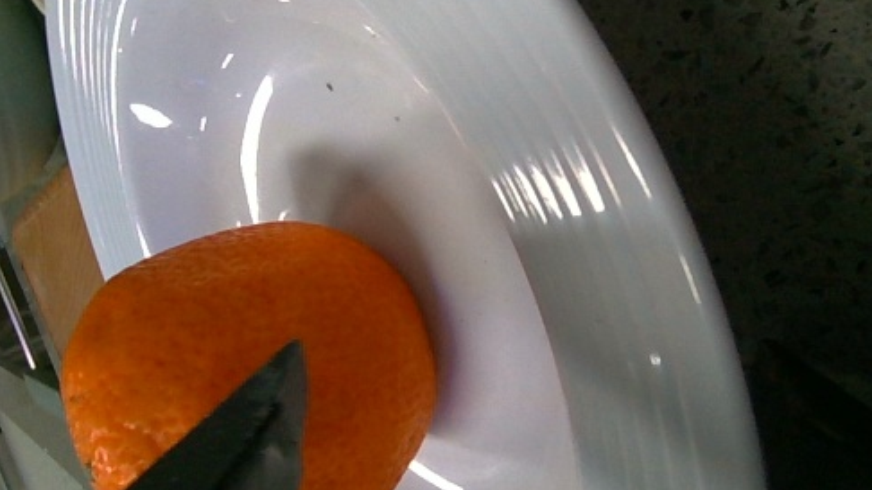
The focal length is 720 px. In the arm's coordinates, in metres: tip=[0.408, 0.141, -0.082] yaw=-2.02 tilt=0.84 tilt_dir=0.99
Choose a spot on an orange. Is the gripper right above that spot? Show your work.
Orange: pixel (243, 332)
Going straight down, the gripper lands at: (623, 292)
Error right in the picture ≈ -0.048 m
Error up in the picture ≈ -0.012 m
Picture right, in the arm's axes = (cos(yaw), sin(yaw)) = (cos(-2.02), sin(-2.02)) = (-0.434, -0.901)
Picture up, in the arm's axes = (-sin(yaw), cos(yaw)) = (0.901, -0.434)
Move = error right × picture right + error up × picture up = -0.048 × (-0.434, -0.901) + (-0.012) × (0.901, -0.434) = (0.010, 0.048) m
New position = tip + move = (0.408, 0.141) + (0.010, 0.048) = (0.418, 0.189) m
Distance to move = √(0.010² + 0.048²) = 0.049 m
Lined up (within 0.02 m)? 0.049 ≥ 0.02, so no
